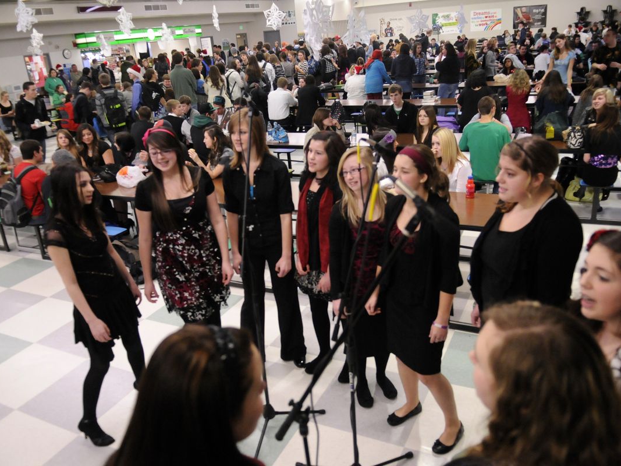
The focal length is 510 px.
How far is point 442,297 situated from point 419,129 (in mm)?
2747

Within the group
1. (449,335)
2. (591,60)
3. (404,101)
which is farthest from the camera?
(591,60)

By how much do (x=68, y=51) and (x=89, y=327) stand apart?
1590 centimetres

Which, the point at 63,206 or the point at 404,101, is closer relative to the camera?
the point at 63,206

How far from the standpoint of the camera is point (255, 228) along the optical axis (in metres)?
2.86

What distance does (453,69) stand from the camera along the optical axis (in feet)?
28.9

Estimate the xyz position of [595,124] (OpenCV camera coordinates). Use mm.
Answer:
(2502, -949, 4424)

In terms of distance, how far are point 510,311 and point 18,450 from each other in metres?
2.74

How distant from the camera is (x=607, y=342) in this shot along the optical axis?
4.96 ft

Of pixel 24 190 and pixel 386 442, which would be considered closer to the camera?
pixel 386 442

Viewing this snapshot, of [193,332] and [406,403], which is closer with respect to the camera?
[193,332]

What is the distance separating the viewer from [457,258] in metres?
2.09

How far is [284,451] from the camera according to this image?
2.53 meters

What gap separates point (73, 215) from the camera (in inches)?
91.9

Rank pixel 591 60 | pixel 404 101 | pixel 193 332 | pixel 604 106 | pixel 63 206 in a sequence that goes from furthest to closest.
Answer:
pixel 591 60
pixel 404 101
pixel 604 106
pixel 63 206
pixel 193 332

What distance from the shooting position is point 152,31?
1823 cm

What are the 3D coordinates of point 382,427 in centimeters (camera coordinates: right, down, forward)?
(37, 101, 261)

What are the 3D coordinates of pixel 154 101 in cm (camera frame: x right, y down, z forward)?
(-260, -219, 850)

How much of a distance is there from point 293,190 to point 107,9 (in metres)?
14.4

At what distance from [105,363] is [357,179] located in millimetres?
1544

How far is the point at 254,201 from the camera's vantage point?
2797 millimetres

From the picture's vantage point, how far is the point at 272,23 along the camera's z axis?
11.9 meters

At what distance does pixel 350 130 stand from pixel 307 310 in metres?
6.26
